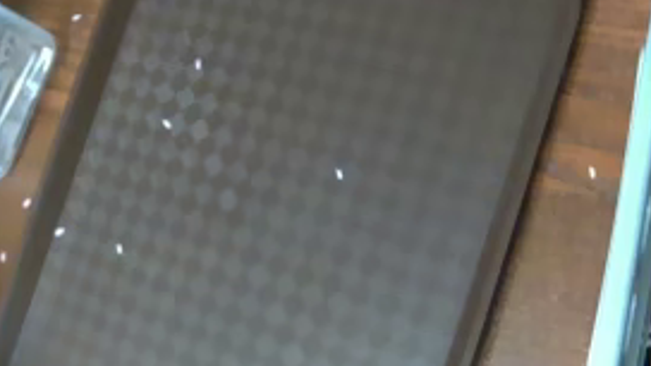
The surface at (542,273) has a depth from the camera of 39.0 centimeters.
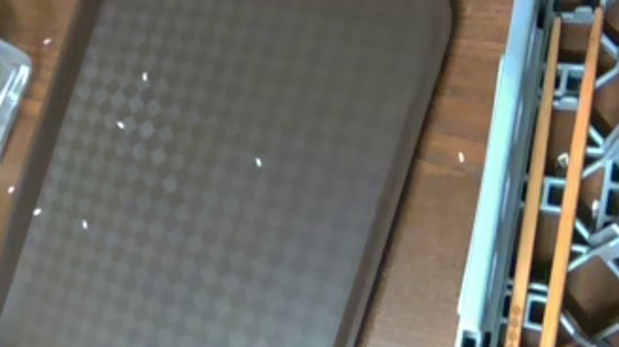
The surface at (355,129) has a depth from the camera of 41.8 centimeters.
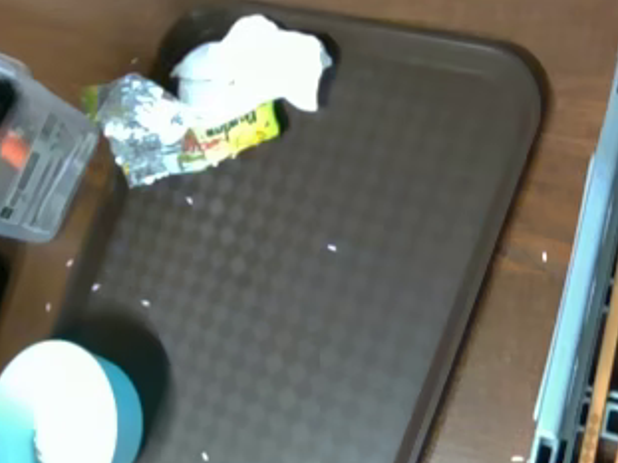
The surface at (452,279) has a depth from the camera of 40.2 centimeters.
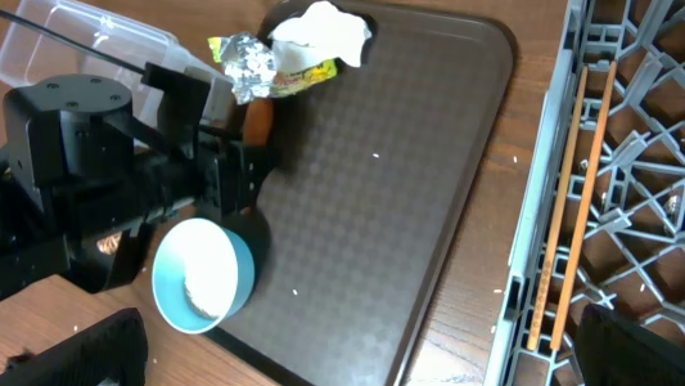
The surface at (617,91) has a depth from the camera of 33.3 centimeters.
